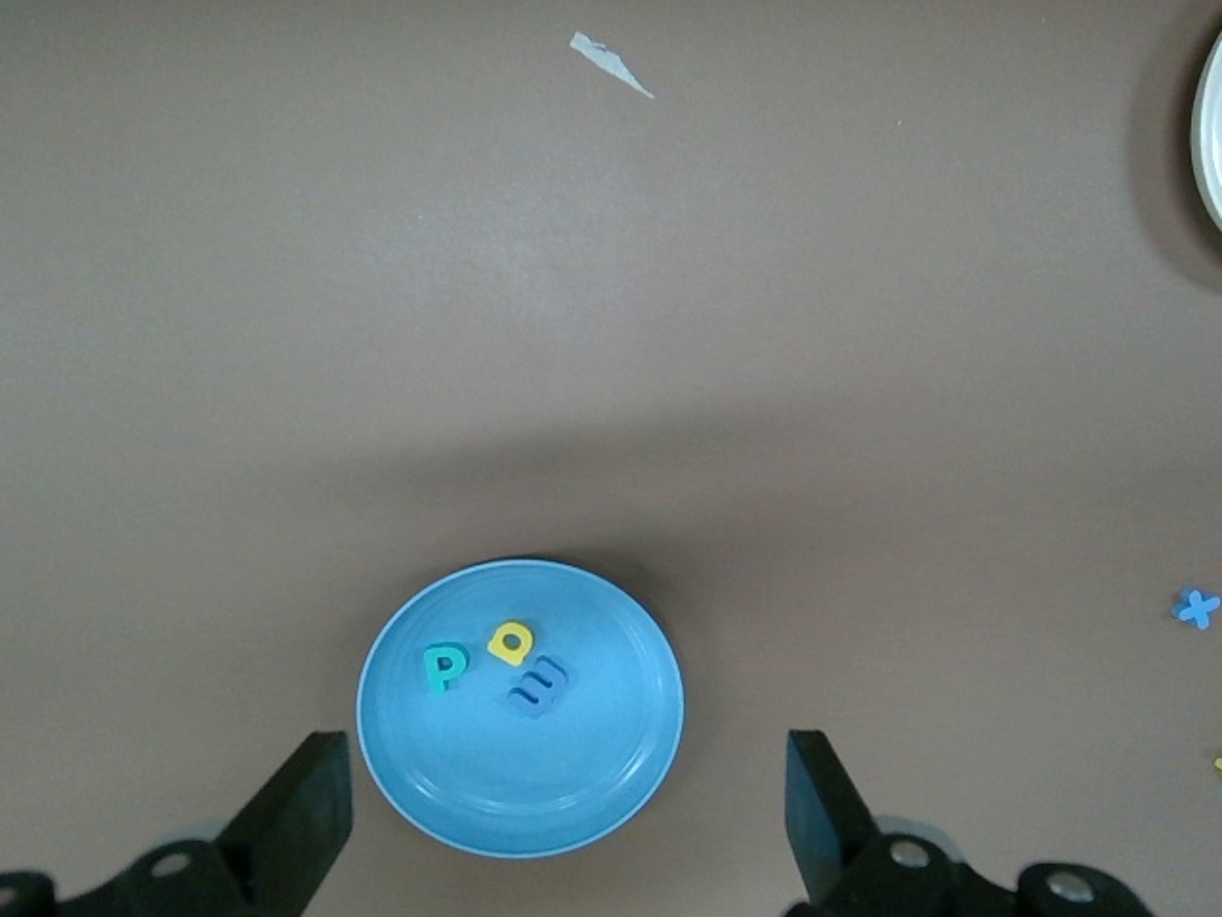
Prompt: Looking at the picture, what's the actual width of the blue plate located at column 527, row 759 (centimetres)?
Response: 19.7cm.

Prompt: Could you estimate how far the blue plate located at column 527, row 759 is from the camera (centimetres)?
Response: 47.5cm.

